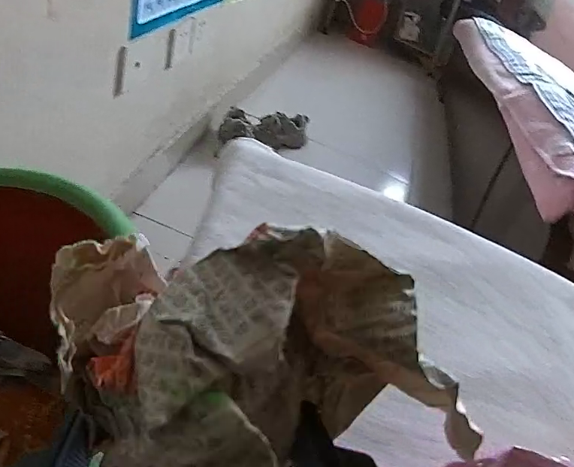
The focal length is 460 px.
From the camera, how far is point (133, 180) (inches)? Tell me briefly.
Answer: Close to 35.1 inches.
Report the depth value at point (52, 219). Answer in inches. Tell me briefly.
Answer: 10.0 inches or so.
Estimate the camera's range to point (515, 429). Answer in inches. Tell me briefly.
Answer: I'd say 10.3 inches.
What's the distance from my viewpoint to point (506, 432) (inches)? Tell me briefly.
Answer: 10.1 inches.
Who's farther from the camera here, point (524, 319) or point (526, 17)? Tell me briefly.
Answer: Point (526, 17) lies farther out.
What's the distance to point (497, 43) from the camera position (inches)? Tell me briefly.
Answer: 58.4 inches or so.
